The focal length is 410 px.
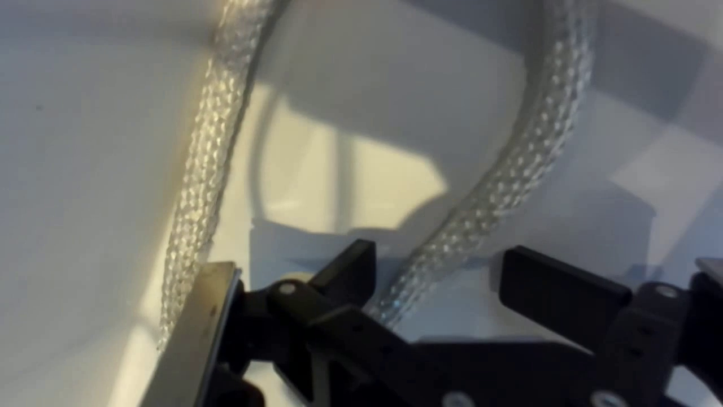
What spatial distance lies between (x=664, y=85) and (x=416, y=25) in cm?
7.8

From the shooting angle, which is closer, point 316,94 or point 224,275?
point 224,275

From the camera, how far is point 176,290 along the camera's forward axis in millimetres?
161

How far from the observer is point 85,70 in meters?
0.110

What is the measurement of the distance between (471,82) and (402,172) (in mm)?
37

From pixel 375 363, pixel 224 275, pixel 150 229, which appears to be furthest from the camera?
pixel 150 229

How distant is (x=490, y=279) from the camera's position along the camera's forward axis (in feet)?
0.498

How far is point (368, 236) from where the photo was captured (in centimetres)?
15.4

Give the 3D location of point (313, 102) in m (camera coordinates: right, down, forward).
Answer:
(-0.016, -0.035, 0.143)

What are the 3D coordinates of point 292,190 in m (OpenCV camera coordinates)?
(-0.025, -0.005, 0.153)

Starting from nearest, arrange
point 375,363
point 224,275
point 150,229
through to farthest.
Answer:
point 375,363 < point 224,275 < point 150,229

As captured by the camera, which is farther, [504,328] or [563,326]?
[504,328]

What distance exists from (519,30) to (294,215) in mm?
98

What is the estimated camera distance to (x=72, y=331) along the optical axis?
15.3 centimetres

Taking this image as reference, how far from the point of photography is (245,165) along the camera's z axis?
0.499ft

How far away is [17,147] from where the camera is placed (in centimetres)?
10.2

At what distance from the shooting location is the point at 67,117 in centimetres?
11.1

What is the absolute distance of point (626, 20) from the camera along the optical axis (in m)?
0.124

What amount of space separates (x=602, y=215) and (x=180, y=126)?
0.150m

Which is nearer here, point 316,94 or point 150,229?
point 316,94

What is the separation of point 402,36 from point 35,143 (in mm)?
107

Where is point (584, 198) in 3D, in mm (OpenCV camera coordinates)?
(75, -2, 139)

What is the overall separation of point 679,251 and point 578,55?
2.97 inches
